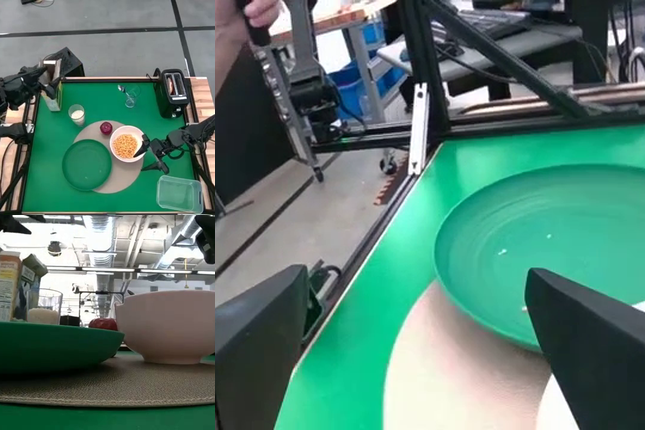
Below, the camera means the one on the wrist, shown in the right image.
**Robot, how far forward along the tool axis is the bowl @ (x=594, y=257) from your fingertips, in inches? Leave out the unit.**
8.9

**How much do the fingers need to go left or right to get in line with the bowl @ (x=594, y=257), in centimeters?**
right by 18.5

